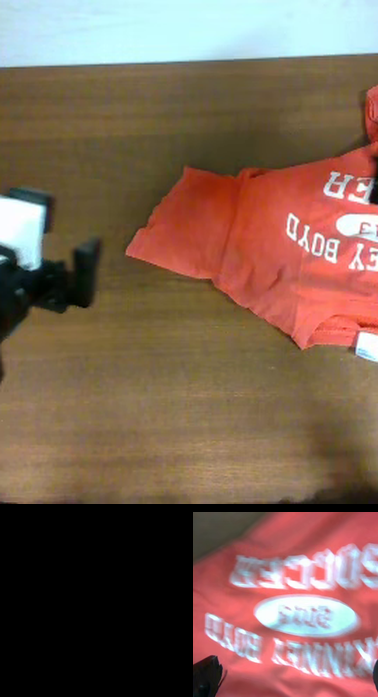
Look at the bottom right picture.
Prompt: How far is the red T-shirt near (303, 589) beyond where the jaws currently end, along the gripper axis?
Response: Along the gripper's pointing direction, the red T-shirt near (303, 589) lies ahead of the fingertips by 15.9 cm.

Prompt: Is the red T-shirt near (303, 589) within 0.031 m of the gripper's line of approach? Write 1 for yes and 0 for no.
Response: 1

